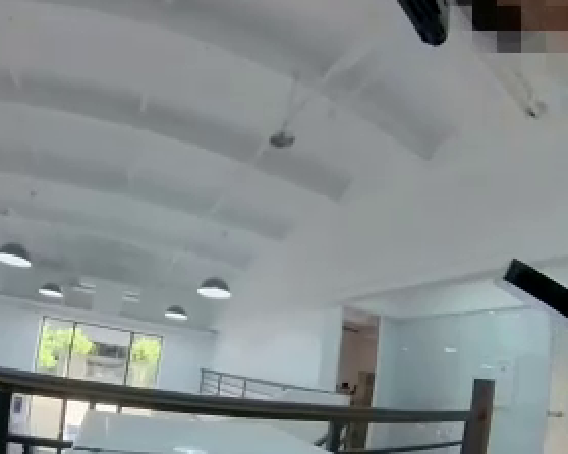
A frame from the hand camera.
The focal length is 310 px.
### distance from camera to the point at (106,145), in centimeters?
429

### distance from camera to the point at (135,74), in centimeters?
347

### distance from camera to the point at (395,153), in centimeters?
440

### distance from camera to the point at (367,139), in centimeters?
424

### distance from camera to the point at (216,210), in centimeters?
551

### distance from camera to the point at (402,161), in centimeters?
453

